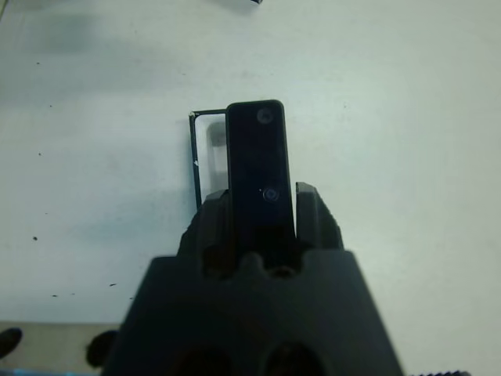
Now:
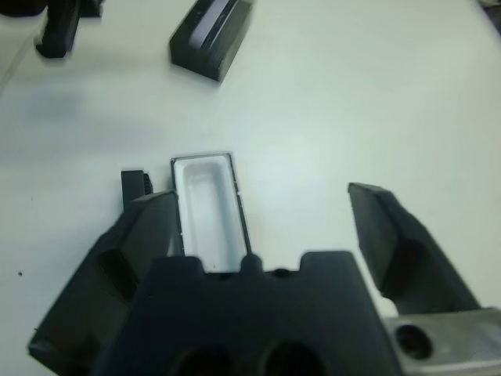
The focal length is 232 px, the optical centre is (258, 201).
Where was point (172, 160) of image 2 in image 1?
[192, 114]
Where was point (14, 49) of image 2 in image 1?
out of view
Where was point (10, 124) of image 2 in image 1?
[15, 61]
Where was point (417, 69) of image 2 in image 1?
out of view
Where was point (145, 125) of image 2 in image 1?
[163, 63]
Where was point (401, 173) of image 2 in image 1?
out of view
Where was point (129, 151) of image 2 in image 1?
[145, 98]
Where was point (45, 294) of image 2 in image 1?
[63, 258]
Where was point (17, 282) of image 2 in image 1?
[35, 243]
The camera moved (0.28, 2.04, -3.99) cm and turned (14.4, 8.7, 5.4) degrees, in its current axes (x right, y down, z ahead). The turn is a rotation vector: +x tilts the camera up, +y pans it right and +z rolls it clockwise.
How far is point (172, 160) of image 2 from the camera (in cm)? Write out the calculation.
In image 1: (192, 114)
Lens distortion: small
Corrected for the turn = (192, 114) rotated by (-14.4, -8.7, -5.4) degrees = (152, 181)
Shift in y = 181 - 160 = 21 px
Pixels from centre = 181 - 201 = -20 px
Depth = (focal length · move down - pixels from centre · move ahead) / shift = (232 · 2.04 - (-20) · (-3.99)) / 21 = (473.28 - 79.8) / 21 = 393.48 / 21 = 18.7 cm
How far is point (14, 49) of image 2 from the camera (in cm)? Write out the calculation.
In image 1: out of view, so can't triangulate
Estimated depth ≈ 20.8 cm
